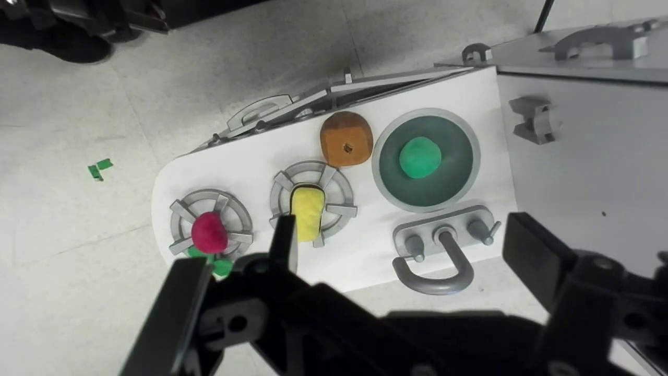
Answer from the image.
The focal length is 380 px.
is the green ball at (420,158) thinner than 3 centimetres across No
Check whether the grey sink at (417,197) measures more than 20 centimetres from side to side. No
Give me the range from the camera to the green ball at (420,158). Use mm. 581 millimetres
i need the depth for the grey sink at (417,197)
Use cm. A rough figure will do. 60 centimetres
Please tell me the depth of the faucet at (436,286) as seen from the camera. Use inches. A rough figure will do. 19 inches
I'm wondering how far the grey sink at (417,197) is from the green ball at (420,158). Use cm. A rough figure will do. 6 centimetres
